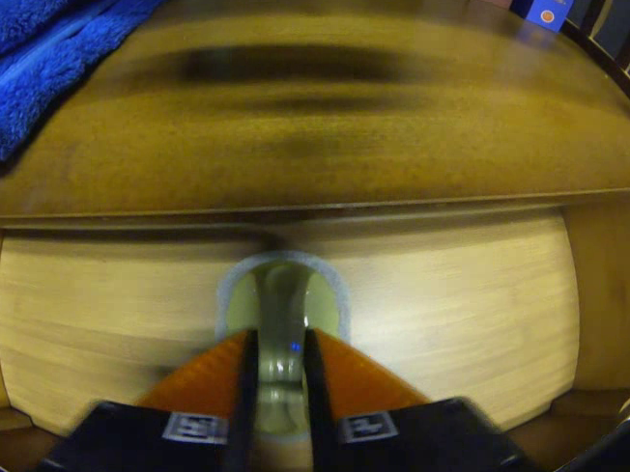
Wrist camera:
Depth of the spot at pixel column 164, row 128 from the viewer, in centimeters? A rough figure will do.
9 cm
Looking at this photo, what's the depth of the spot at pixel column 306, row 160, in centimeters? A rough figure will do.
9 cm
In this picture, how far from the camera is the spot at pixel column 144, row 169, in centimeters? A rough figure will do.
8 cm
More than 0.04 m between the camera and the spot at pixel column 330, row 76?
yes
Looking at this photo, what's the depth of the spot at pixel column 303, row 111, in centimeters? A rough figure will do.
9 cm
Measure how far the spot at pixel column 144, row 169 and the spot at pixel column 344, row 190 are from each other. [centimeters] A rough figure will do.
6 cm
